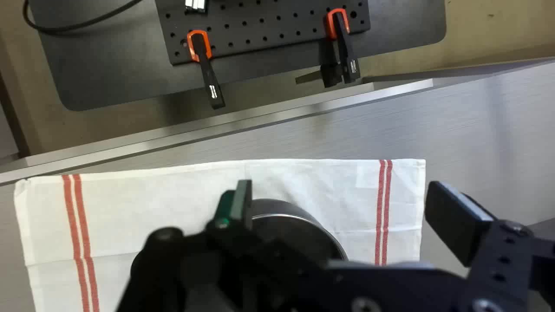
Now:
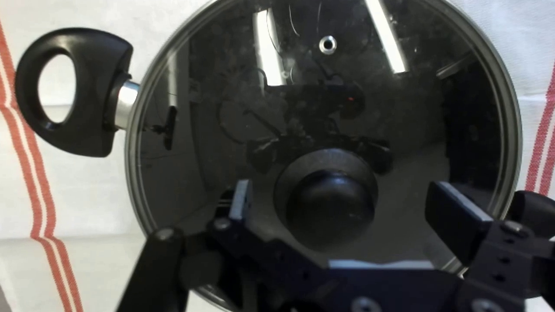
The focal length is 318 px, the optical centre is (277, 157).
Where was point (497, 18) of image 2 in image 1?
[355, 197]
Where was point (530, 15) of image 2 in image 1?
[369, 195]
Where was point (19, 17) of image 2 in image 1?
[98, 207]
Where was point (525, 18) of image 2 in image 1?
[368, 197]
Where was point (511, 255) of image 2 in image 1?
on the gripper
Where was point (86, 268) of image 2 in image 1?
out of view
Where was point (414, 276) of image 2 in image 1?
on the gripper
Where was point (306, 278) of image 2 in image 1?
on the gripper
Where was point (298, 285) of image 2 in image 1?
on the gripper
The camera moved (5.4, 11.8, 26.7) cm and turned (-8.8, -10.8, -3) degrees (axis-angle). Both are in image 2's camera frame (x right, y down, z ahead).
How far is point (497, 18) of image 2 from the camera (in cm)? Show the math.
In image 1: (355, 197)
Lens distortion: small
With the camera's turn undone = (355, 197) rotated by (8.8, 10.8, 3) degrees = (420, 155)
Disparity in y = 155 − 18 = 137 px
Pixels from centre = 155 − 157 = -2 px
Depth = (focal length × move down − pixels from centre × move ahead) ÷ disparity = (318 × 11.8 − (-2) × 26.7) ÷ 137 = (3752.4 − (-53.4)) ÷ 137 = 3805.8 ÷ 137 = 27.8 cm
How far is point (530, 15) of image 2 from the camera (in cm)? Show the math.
In image 1: (369, 195)
Lens distortion: small
With the camera's turn undone = (369, 195) rotated by (8.8, 10.8, 3) degrees = (437, 154)
Disparity in y = 154 − 15 = 139 px
Pixels from centre = 154 − 157 = -3 px
Depth = (focal length × move down − pixels from centre × move ahead) ÷ disparity = (318 × 11.8 − (-3) × 26.7) ÷ 139 = (3752.4 − (-80.1)) ÷ 139 = 3832.5 ÷ 139 = 27.6 cm
